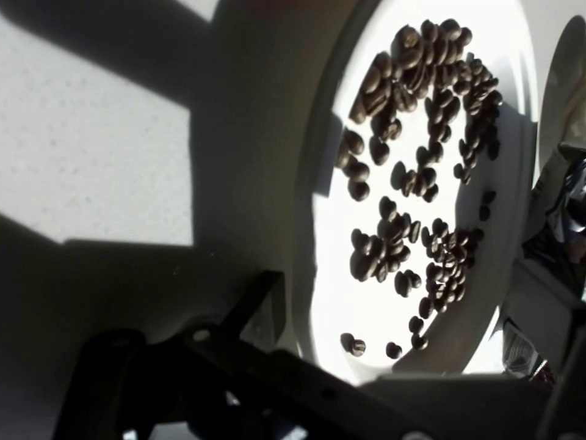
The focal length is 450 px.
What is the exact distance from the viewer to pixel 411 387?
9.3 cm

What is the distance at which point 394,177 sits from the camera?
194 mm

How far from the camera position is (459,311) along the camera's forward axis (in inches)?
10.53

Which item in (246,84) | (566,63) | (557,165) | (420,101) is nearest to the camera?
(246,84)

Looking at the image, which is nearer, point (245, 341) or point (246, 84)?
point (245, 341)

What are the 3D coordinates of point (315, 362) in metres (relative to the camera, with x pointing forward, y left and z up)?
(0.092, -0.005, -0.029)

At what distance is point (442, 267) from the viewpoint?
24.1cm

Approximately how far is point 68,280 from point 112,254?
11 mm

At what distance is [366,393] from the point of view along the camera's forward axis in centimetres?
8.1

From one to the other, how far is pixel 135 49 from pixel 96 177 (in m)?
0.031

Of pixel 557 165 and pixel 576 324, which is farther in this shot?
pixel 557 165

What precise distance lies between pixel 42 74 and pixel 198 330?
0.070 meters

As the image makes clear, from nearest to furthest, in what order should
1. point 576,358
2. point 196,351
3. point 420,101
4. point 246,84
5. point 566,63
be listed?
point 576,358, point 196,351, point 246,84, point 420,101, point 566,63

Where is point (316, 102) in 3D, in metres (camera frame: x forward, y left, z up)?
(0.130, -0.007, 0.034)

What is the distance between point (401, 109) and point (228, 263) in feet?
0.322

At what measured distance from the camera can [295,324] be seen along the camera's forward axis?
0.466 ft

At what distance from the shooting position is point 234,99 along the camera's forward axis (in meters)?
0.128

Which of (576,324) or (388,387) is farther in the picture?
(576,324)

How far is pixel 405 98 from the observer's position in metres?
0.181

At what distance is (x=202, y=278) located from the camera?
0.429 feet

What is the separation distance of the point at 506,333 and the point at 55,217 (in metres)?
0.333

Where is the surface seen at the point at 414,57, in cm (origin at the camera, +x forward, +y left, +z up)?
(18.0, -4.9, 6.6)

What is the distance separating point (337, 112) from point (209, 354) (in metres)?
0.076
